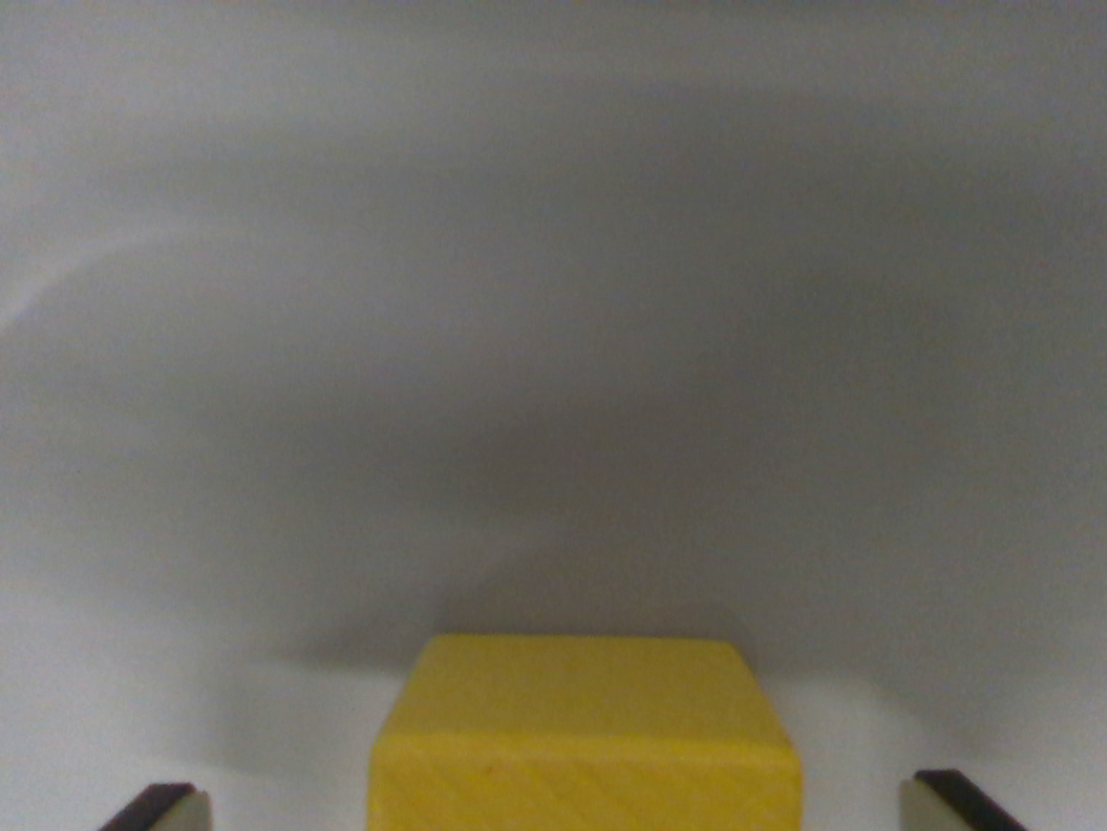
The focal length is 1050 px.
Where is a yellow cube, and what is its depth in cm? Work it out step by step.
Position in the image: (512, 731)
Opposite edges: (381, 733), (784, 733)
Size in the image = 784 - 381 = 403 px
Actual size ≈ 4.3 cm
Distance from the camera = focal length * actual size / size in the image = 1050 * 4.3 / 403 = 11.2 cm
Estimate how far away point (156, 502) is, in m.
0.149
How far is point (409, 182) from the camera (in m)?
0.145
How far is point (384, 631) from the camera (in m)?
0.149
